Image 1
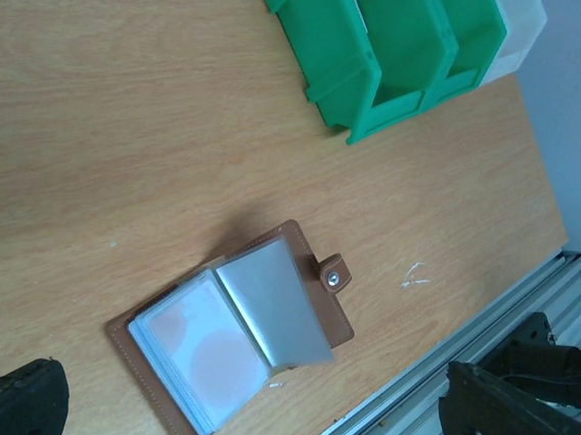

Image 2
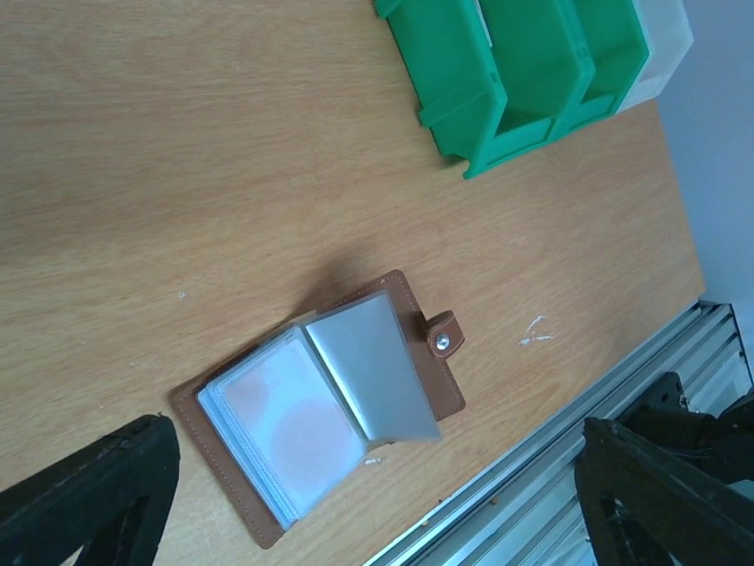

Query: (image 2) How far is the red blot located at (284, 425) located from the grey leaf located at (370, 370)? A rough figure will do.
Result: about 2 inches
